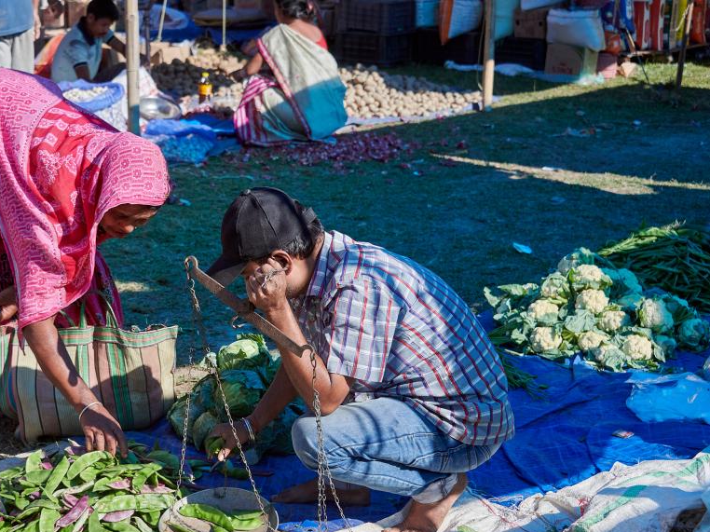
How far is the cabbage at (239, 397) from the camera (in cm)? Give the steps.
Endpoints: (212, 390), (265, 390)
True size: about 20.2 cm
Size in the image = 265 - 212 = 53 px
Focal length: about 940 px
Depth = focal length * true size / size in the image = 940 * 20.2 / 53 = 358.3 cm
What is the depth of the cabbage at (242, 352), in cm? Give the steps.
Endpoints: (215, 354), (268, 349)
True size: about 21.5 cm
Size in the image = sqrt((268 - 215)^2 + (354 - 349)^2) = 53 px
Depth = focal length * true size / size in the image = 940 * 21.5 / 53 = 381.3 cm
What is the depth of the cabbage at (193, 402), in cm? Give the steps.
Endpoints: (211, 376), (174, 432)
True size: about 25.8 cm
Size in the image = sqrt((211 - 174)^2 + (432 - 376)^2) = 67 px
Depth = focal length * true size / size in the image = 940 * 25.8 / 67 = 362.0 cm
